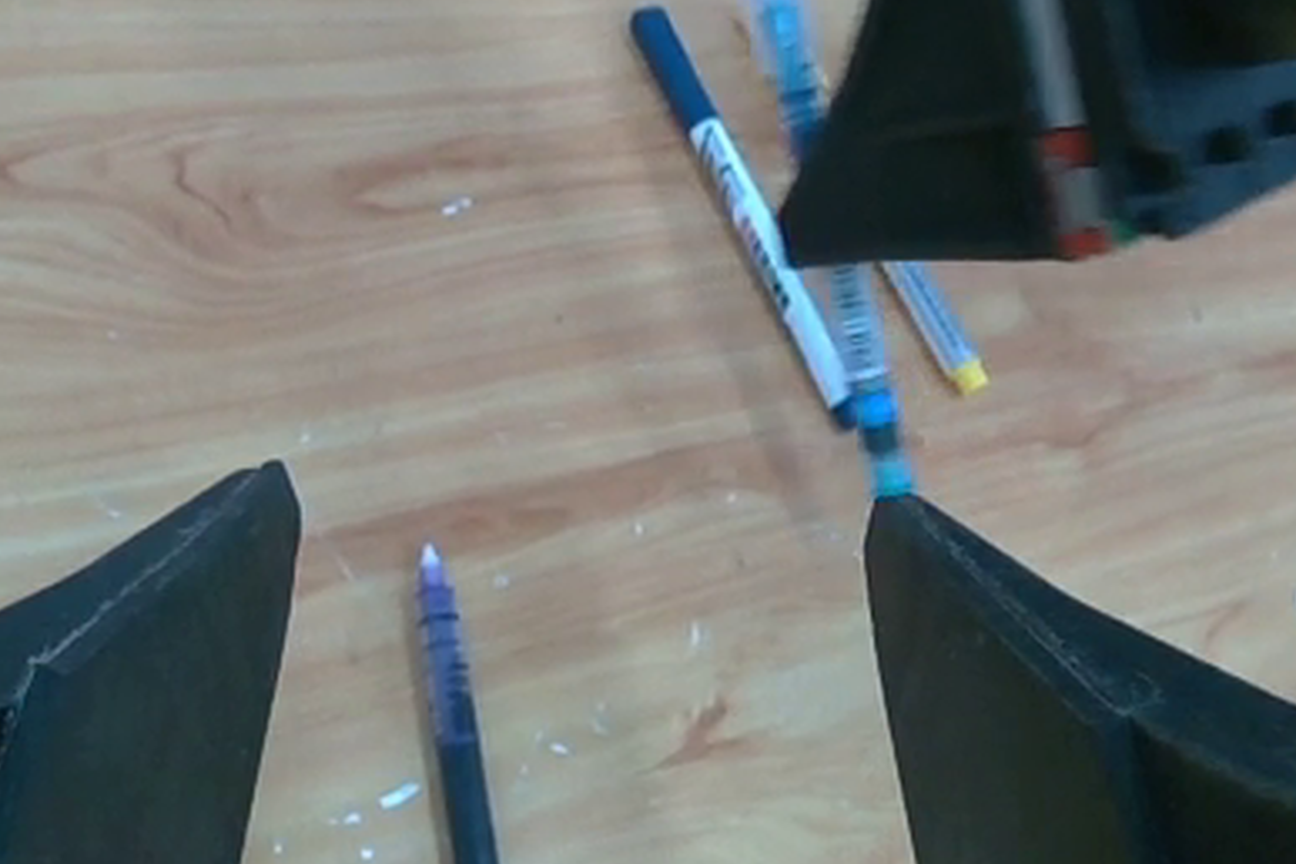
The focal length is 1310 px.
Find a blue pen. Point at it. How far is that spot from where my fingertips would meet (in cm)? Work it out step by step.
Where the fingertips would meet: pixel (576, 516), depth ≈ 14.9 cm
Blue pen: pixel (654, 31), depth ≈ 39.4 cm
Forward = object depth - fingertip depth = 39.4 - 14.9 = 24.5 cm
Right of the fingertips ≈ 2.2 cm
Down from the fingertips ≈ -11.5 cm
Distance = √(forward² + right² + down²) = √(24.5² + 2.2² + (-11.5)²) = 27.2 cm
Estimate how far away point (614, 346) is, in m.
0.348
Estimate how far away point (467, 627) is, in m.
0.298
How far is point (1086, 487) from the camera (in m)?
0.389
